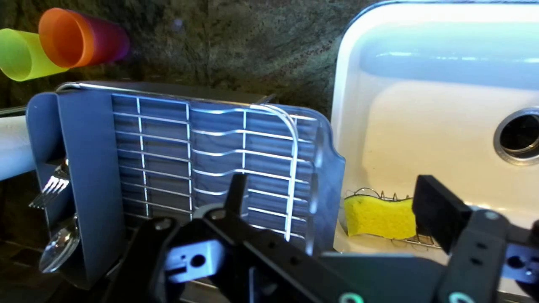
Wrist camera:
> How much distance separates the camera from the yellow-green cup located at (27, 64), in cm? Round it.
51 centimeters
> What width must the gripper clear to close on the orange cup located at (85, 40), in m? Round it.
0.07 meters
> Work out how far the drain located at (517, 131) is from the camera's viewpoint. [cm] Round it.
60 centimeters
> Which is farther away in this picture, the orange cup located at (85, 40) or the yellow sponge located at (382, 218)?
The yellow sponge
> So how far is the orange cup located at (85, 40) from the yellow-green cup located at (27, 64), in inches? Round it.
7 inches
